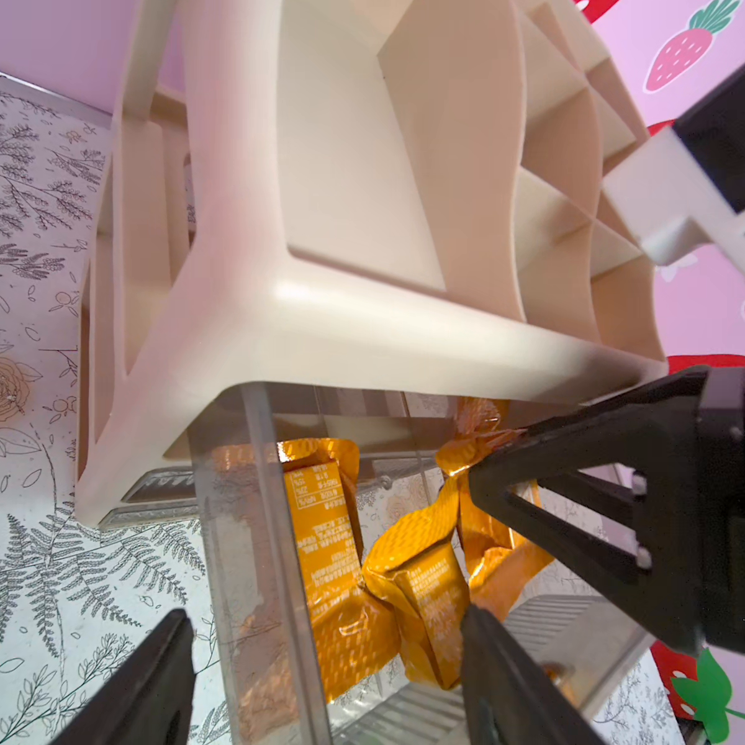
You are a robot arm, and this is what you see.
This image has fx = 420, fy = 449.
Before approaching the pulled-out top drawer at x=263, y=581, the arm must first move 1.8 cm left and 0.1 cm up.
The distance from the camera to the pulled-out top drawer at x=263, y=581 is 10.3 cm.
